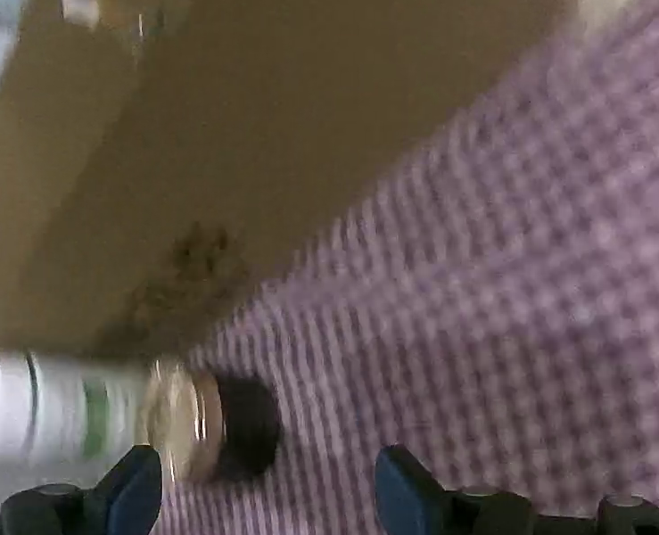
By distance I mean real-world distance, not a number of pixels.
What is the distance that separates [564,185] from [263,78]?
96 mm

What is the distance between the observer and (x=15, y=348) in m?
0.283

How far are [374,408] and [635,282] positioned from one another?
0.104m

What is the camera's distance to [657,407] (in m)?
0.148

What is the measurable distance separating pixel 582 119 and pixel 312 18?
0.085 meters

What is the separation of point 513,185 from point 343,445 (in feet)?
0.361

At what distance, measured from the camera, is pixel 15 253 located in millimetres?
348

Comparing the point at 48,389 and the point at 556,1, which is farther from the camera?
the point at 48,389

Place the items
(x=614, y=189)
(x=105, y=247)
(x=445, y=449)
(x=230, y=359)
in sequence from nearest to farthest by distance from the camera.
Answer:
(x=614, y=189)
(x=445, y=449)
(x=105, y=247)
(x=230, y=359)

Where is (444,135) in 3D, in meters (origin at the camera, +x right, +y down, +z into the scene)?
(0.042, -0.048, 0.234)

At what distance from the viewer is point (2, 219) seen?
35.4cm

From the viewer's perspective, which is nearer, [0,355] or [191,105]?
[191,105]

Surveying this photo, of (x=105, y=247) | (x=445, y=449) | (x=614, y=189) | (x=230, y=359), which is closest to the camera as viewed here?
(x=614, y=189)

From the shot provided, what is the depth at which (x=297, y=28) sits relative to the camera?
179mm

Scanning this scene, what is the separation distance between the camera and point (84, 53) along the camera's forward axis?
0.389m

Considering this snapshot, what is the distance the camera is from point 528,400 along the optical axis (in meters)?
0.179

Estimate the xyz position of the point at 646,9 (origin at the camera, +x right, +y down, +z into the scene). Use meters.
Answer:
(0.097, -0.078, 0.171)

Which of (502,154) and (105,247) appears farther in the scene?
(105,247)

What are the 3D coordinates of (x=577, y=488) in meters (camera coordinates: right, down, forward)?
(0.067, 0.058, 0.160)

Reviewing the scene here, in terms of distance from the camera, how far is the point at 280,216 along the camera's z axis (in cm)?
25.6

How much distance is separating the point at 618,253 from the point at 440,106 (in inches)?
3.39

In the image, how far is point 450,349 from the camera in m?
0.208

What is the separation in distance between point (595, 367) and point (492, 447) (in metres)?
0.040
